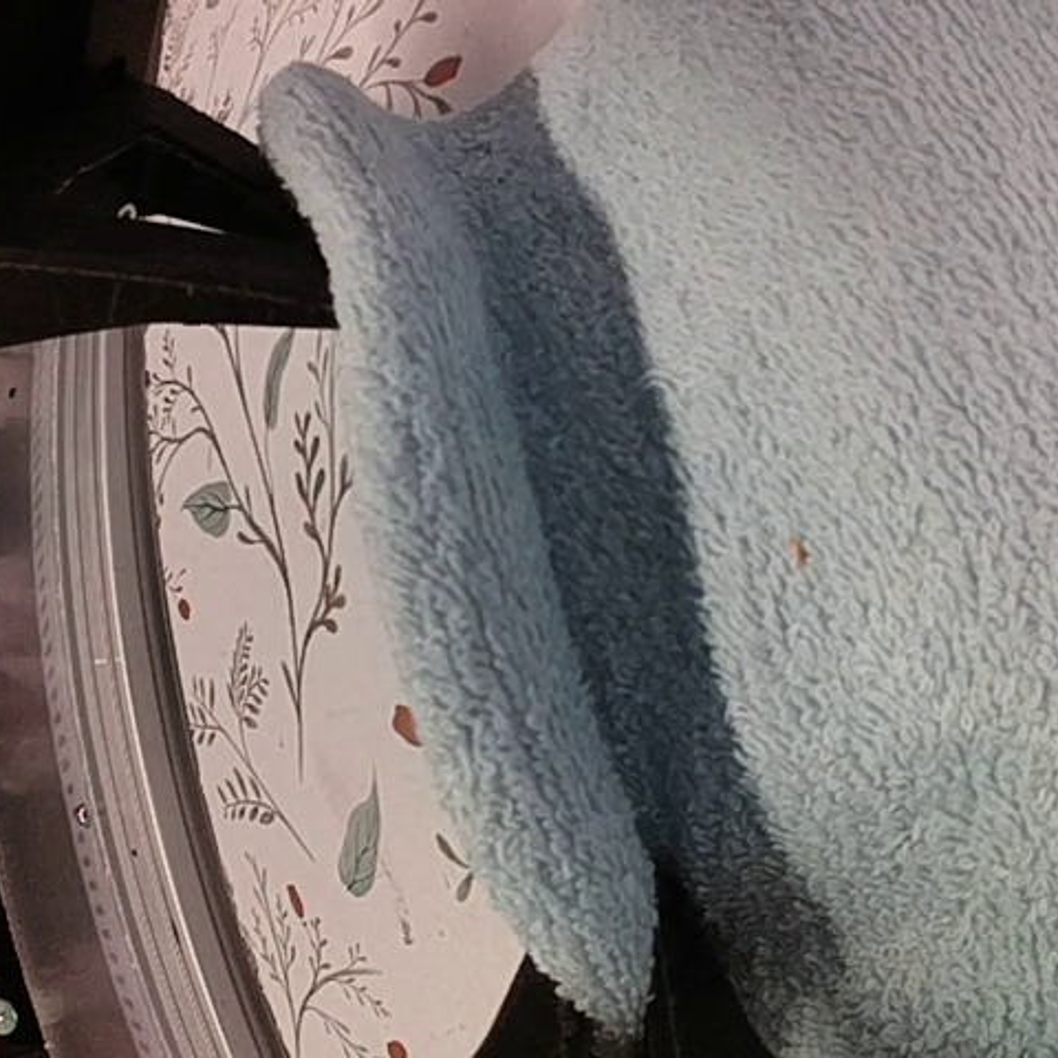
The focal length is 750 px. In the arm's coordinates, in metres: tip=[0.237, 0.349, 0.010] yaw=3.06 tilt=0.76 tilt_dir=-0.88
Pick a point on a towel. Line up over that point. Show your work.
Towel: pixel (829, 369)
Going straight down, the gripper lands at: (619, 907)
Error right in the picture ≈ 0.031 m
Error up in the picture ≈ 0.067 m
Picture right, in the arm's axes = (cos(yaw), sin(yaw)) = (cos(3.06), sin(3.06)) = (-0.997, 0.082)
Picture up, in the arm's axes = (-sin(yaw), cos(yaw)) = (-0.082, -0.997)
Move = error right × picture right + error up × picture up = 0.031 × (-0.997, 0.082) + 0.067 × (-0.082, -0.997) = (-0.036, -0.064) m
Target = tip + move = (0.237, 0.349) + (-0.036, -0.064) = (0.201, 0.285) m
Distance to move = √((-0.036)² + (-0.064)²) = 0.073 m
Lined up already (within 0.02 m)? 0.073 ≥ 0.02, so no
